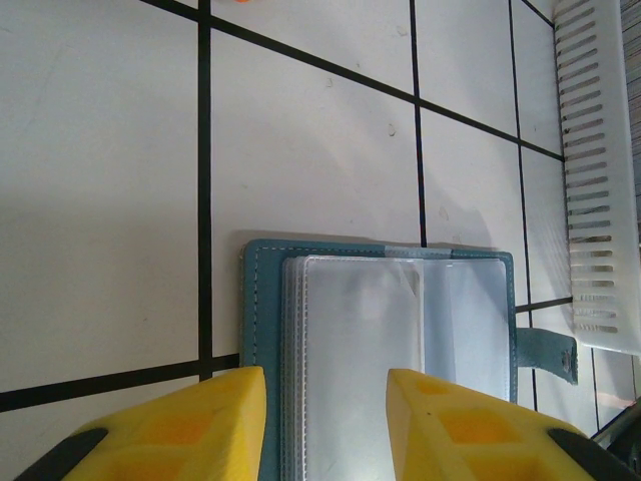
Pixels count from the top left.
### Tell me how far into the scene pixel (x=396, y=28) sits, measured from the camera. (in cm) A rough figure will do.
17 cm.

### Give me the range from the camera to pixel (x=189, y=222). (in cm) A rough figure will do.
11 cm.

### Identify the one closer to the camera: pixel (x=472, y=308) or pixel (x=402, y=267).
Pixel (x=402, y=267).

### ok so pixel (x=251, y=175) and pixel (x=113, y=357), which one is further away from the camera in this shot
Pixel (x=251, y=175).

